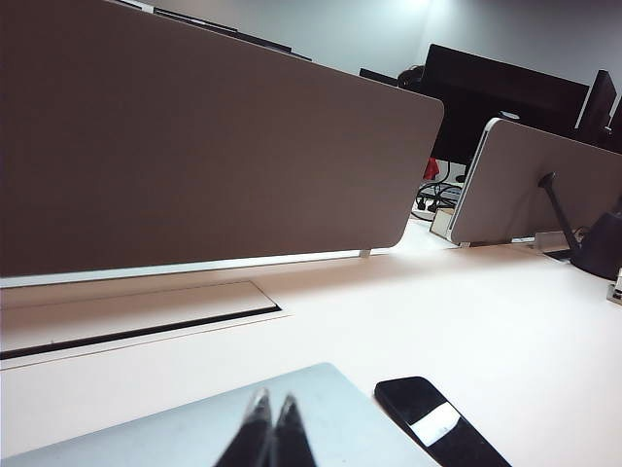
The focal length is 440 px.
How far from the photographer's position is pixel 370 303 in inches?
29.06

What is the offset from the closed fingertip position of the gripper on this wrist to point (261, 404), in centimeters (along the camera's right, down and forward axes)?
(-4.6, 12.5, 33.0)

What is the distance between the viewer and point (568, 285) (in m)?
1.093

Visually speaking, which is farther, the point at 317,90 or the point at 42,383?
the point at 317,90

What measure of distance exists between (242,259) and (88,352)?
34.7 centimetres

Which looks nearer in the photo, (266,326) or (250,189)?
(266,326)

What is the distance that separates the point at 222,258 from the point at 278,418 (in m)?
0.345

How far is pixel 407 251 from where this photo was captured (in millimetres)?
1057

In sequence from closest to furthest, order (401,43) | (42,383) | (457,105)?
1. (42,383)
2. (457,105)
3. (401,43)

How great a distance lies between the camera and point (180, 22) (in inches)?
20.02

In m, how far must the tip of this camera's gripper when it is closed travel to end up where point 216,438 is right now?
0.318

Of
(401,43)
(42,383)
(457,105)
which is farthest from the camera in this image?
(401,43)

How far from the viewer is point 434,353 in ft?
2.066

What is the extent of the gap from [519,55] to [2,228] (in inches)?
166.58

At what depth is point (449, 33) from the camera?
4300 mm

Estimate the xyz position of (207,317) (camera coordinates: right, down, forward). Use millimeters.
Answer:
(-148, 109, 584)

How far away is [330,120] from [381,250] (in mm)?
403

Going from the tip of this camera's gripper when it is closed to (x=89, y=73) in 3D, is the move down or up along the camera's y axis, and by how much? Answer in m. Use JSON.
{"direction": "up", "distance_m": 0.211}

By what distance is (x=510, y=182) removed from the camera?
1210mm

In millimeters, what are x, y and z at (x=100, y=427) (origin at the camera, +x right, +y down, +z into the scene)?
(-188, 166, 382)

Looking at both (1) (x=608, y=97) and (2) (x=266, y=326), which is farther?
(1) (x=608, y=97)

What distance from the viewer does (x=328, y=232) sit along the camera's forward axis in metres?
0.826

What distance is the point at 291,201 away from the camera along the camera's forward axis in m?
0.734

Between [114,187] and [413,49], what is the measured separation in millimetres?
4478

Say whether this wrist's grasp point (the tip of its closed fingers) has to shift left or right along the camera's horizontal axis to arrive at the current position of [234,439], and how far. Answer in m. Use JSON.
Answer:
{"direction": "left", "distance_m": 0.063}

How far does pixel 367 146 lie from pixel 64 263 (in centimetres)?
50.3

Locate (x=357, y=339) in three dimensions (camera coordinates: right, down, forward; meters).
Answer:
(0.053, 0.147, 0.620)
